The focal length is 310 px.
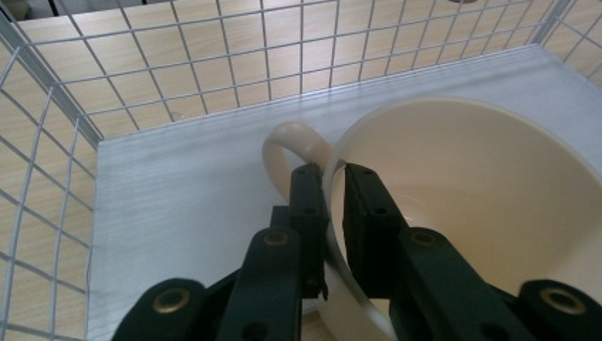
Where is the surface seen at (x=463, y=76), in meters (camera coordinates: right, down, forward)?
(0.142, -0.083, 0.268)

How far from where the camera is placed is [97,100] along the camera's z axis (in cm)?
26.6

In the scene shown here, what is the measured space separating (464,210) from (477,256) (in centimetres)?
2.5

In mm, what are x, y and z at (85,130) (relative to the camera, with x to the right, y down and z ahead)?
(-150, -28, 213)

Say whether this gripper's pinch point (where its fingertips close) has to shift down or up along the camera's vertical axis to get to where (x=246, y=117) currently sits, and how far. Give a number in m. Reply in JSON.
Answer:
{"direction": "up", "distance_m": 0.048}

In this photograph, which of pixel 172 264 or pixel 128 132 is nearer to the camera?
pixel 172 264

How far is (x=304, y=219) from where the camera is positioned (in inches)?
3.11

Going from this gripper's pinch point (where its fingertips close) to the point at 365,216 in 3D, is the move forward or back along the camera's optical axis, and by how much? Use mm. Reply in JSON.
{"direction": "back", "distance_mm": 36}

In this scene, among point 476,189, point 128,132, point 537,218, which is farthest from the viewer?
point 128,132

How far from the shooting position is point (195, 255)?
0.564ft

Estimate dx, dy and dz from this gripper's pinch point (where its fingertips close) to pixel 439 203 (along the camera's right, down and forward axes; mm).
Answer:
(71, 12, 65)

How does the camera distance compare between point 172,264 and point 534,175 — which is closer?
point 534,175

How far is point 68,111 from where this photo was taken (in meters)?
0.198

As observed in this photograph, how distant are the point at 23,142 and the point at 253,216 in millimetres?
199

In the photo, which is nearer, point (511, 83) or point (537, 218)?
point (537, 218)

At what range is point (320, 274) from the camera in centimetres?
8.1

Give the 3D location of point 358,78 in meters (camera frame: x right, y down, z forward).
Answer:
(0.049, -0.078, 0.261)

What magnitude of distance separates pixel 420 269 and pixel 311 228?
1.11 inches

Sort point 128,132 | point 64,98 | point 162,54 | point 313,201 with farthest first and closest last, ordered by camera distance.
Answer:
1. point 162,54
2. point 128,132
3. point 64,98
4. point 313,201

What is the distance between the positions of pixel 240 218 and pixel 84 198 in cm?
11.4

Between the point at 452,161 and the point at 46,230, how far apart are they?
0.248 metres

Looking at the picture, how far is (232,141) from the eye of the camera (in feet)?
0.724

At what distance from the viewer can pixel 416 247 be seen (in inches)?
2.69

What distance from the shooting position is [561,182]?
128 millimetres

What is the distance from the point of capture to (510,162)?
0.150 meters

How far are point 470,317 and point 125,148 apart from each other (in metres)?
0.227

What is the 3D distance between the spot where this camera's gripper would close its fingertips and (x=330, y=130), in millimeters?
121
